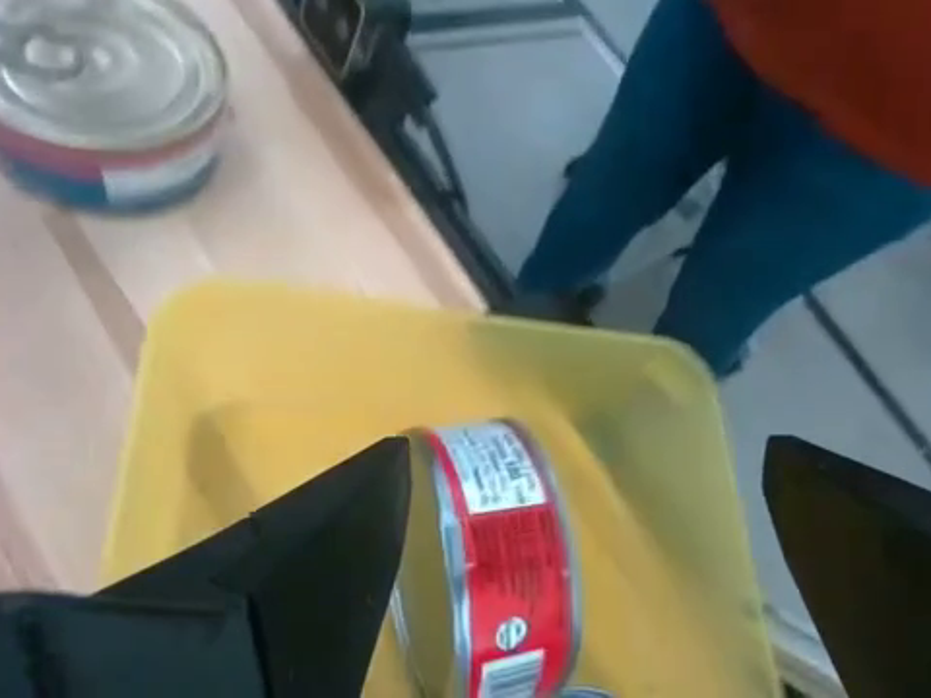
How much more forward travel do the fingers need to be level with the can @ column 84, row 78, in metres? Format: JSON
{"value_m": 0.139}
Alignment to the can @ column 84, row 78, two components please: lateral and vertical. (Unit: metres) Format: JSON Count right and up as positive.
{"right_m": -0.169, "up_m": 0.072}
